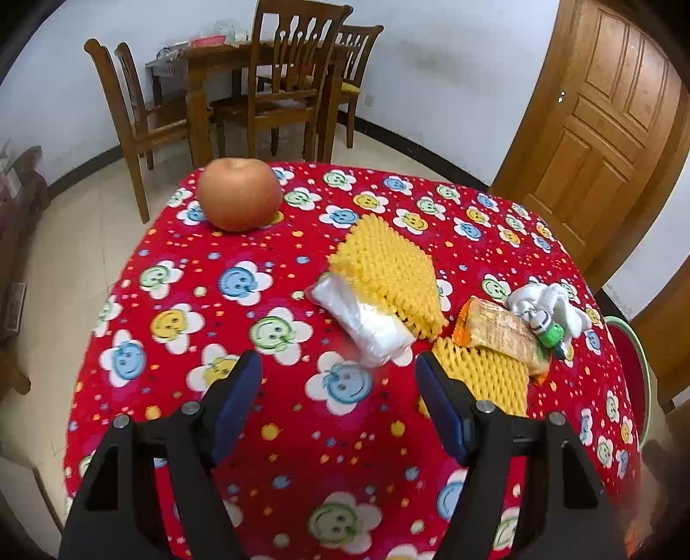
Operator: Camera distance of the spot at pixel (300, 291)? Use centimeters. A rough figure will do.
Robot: 19 cm
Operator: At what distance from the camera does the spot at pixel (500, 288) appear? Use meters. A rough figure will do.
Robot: 0.22 m
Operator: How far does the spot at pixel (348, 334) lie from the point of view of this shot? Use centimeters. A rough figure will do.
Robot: 17 cm
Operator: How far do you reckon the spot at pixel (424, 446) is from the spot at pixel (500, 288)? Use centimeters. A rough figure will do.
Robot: 16 cm
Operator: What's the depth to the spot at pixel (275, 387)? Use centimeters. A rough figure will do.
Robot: 14 cm
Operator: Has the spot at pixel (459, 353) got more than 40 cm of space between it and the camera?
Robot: no
